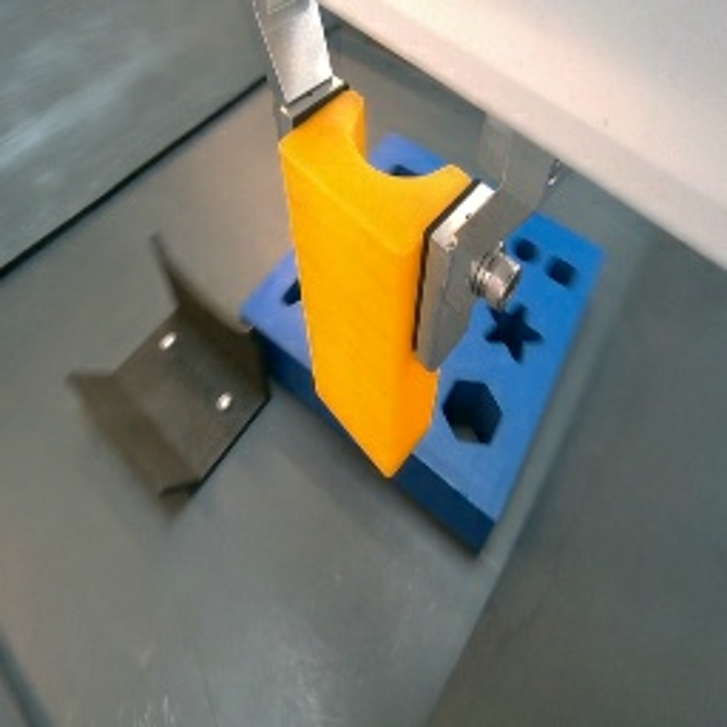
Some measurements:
Operator: I need to know which is nearer the camera, pixel x=66, y=322 or pixel x=370, y=103.
Robot: pixel x=66, y=322
Operator: camera to pixel x=274, y=558 distance pls
In cm, please. Round it. Spell it out.
Robot: thirty-two centimetres
Operator: Is pixel x=339, y=629 at less than 60 centimetres from the camera? Yes or no?
Robot: yes
Operator: From where this photo was taken, how far away is pixel x=685, y=319, in cm? Round it. Spell it out.
Robot: thirty-five centimetres
Operator: How far off is pixel x=339, y=629 from pixel x=66, y=322, in cm? Round it. Spell it out.
Robot: thirty-three centimetres
Operator: How far away does pixel x=217, y=345 sit from the point where this was shot, in cm? Round it. Spell it out.
Robot: thirty-eight centimetres
Operator: Pixel x=262, y=521 closer than 69 centimetres to the lens? Yes or no?
Robot: yes
Operator: Let me check the distance from pixel x=370, y=103 to pixel x=217, y=345. In cm, please. Round it. Spell it out.
Robot: thirty-four centimetres
